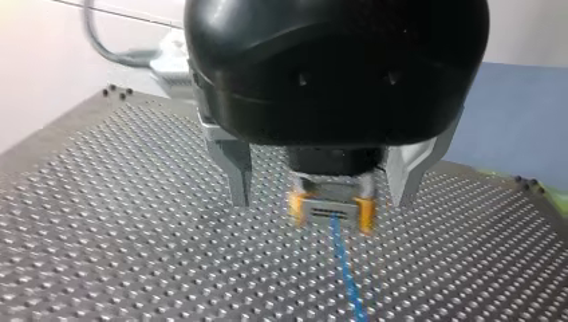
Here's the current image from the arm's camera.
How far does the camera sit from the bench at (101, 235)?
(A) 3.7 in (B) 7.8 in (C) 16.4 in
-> C
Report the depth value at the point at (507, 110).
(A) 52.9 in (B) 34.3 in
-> B
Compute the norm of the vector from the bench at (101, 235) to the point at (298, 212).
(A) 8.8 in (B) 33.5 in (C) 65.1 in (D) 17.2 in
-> A
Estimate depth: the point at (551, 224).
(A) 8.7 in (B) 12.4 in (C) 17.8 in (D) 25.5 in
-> D
